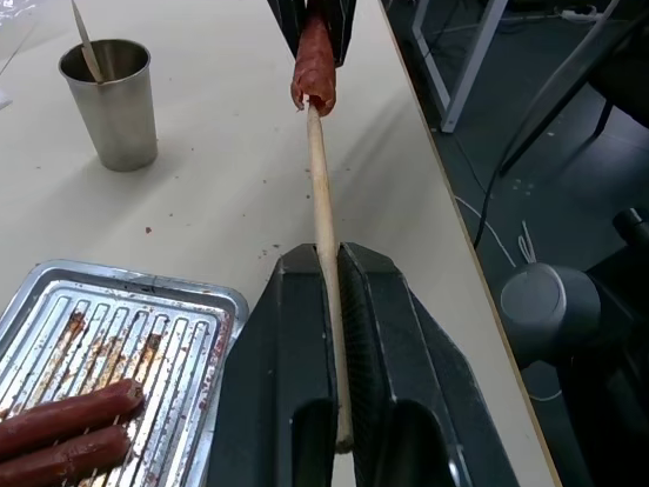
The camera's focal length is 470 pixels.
**how wide the small metal-looking cup near <115, 108> is? Reply in plain English.**
The breadth of the small metal-looking cup near <115, 108> is about 5.6 cm.

**closer to camera: the pale wooden skewer near <327, 247> or the small metal-looking cup near <115, 108>? Reply in plain English.**
From the camera's viewpoint, the closer of the pale wooden skewer near <327, 247> and the small metal-looking cup near <115, 108> is the pale wooden skewer.

**Estimate the physical length of the small metal-looking cup near <115, 108> from the picture. Reply in plain English.**
Measured along its longest side, the small metal-looking cup near <115, 108> is about 9.9 cm.

